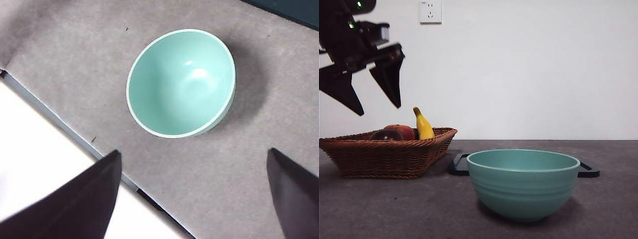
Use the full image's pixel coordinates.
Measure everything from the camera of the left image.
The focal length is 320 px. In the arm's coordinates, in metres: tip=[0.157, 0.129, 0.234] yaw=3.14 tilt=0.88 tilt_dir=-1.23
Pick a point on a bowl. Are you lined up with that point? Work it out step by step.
Bowl: pixel (181, 82)
Going straight down, the gripper lands at: (275, 204)
Offset right in the picture ≈ -0.095 m
Offset up in the picture ≈ 0.139 m
Picture right, in the arm's axes = (cos(yaw), sin(yaw)) = (cos(3.14), sin(3.14)) = (-1.000, 0.002)
Picture up, in the arm's axes = (-sin(yaw), cos(yaw)) = (-0.002, -1.000)
Move = offset right × picture right + offset up × picture up = -0.095 × (-1.000, 0.002) + 0.139 × (-0.002, -1.000) = (0.095, -0.139) m
Target = tip + move = (0.157, 0.129) + (0.095, -0.139) = (0.252, -0.010) m
Length of the move = √(0.095² + (-0.139)²) = 0.168 m
Lined up (within 0.02 m)? 0.168 ≥ 0.02, so no
